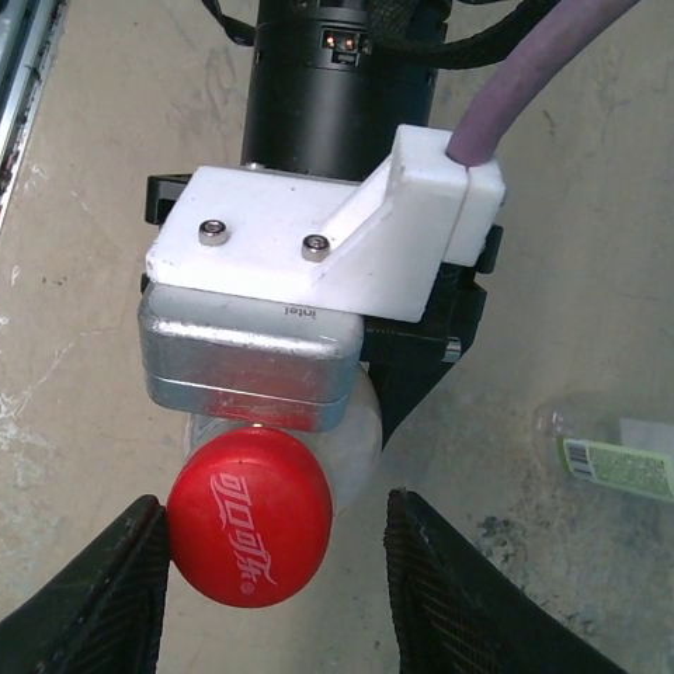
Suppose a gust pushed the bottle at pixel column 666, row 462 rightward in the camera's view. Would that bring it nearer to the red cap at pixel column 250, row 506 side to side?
no

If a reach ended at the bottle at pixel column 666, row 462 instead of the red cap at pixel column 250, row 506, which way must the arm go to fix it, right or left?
left

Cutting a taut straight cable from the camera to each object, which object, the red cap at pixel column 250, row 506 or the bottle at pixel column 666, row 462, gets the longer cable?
the bottle

